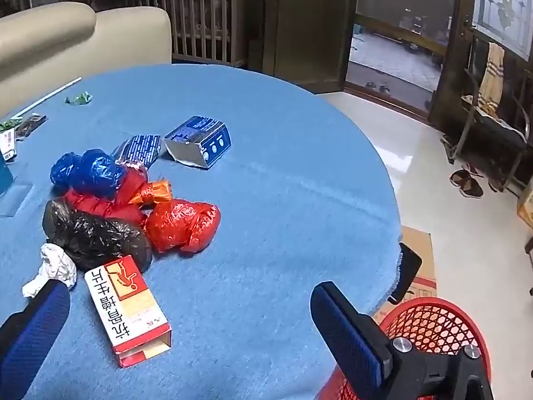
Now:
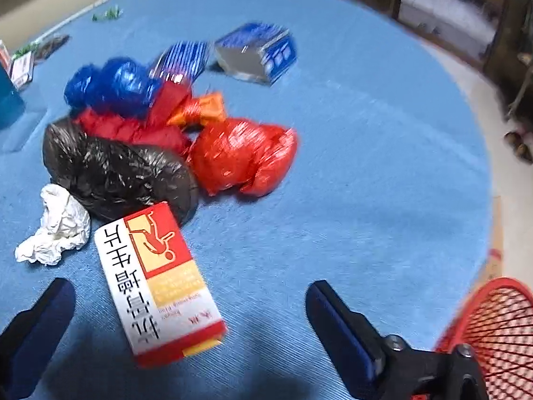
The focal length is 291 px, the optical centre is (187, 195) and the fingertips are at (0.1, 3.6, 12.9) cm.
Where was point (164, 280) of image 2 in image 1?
[131, 301]
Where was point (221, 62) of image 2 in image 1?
[170, 152]
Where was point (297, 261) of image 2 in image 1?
[221, 295]
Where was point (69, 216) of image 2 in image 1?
[64, 265]
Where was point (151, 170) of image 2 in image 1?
[121, 235]
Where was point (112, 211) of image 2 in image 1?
[94, 262]
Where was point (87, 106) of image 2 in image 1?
[70, 187]
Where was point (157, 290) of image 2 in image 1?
[127, 307]
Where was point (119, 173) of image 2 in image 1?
[100, 236]
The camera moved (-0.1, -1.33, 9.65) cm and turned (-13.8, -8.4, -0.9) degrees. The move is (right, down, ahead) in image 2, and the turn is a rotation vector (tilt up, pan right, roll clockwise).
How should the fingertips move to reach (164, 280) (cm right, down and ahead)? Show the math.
In image 1: (131, 301)
Lens distortion: too large to triangulate
Depth ≈ 13.9 cm
Right of the camera = (x - centre x) * depth / focal length = (164 - 187) * 13.9 / 291 = -1.1 cm
Down from the camera = (y - centre y) * depth / focal length = (280 - 195) * 13.9 / 291 = 4.1 cm
Offset = (right, down, depth) - fingertips = (-1.1, 4.1, 13.9) - (0.1, 3.6, 12.9) = (-1.2, 0.5, 1.0) cm
Would closing now pinch that exact spot? maybe
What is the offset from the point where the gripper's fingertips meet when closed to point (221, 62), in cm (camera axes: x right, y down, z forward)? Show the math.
In image 1: (170, 152)
Lens distortion: too large to triangulate
Depth ≈ 30.2 cm
Right of the camera ≈ 3.8 cm
Down from the camera ≈ -15.0 cm
Offset = (right, down, depth) - fingertips = (3.8, -15.0, 30.2) - (0.1, 3.6, 12.9) = (3.7, -18.6, 17.3) cm
Would closing now pinch that exact spot? no
